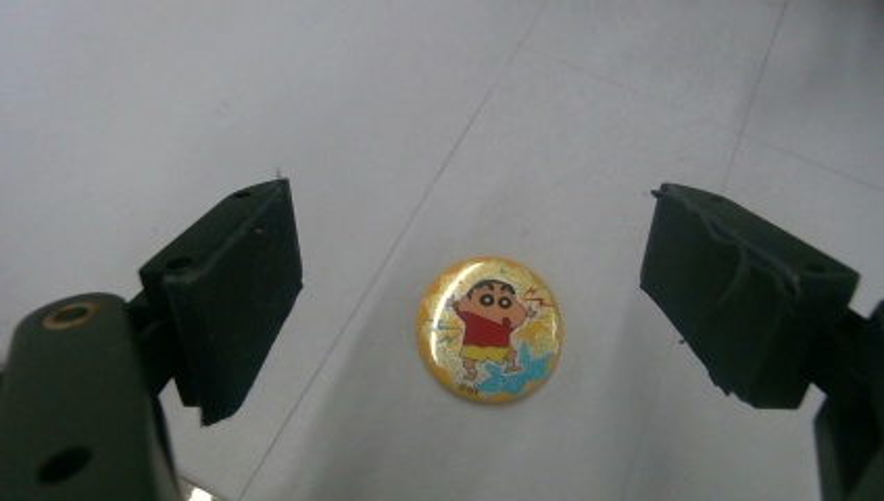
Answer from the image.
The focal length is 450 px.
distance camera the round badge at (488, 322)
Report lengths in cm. 13.6
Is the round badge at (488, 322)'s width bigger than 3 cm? Yes.
